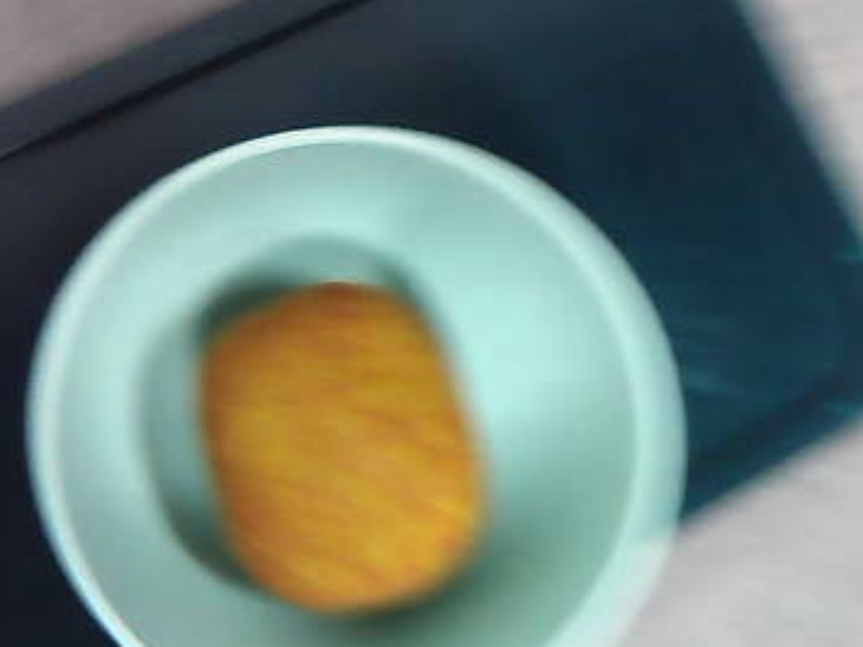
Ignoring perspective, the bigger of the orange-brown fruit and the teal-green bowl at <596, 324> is the teal-green bowl.
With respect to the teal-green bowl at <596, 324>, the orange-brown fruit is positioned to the left in the frame.
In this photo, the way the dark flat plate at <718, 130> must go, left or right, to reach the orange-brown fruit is left.
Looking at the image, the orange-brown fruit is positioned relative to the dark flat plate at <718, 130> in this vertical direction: down.
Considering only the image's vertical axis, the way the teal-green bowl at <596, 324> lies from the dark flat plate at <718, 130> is down.
